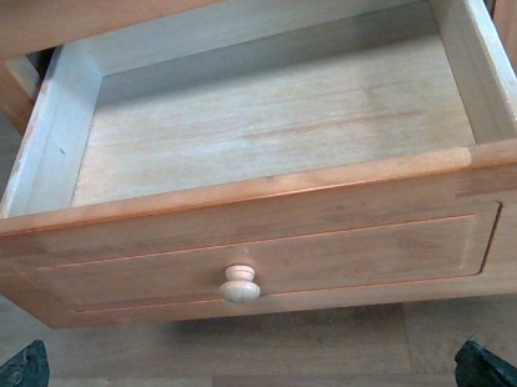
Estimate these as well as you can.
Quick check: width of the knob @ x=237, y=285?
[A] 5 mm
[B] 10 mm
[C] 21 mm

C

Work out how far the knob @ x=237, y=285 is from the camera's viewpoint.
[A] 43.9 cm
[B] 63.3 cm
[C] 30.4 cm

C

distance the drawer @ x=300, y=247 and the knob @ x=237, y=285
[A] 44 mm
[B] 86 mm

A

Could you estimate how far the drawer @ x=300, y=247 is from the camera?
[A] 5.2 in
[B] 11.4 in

B

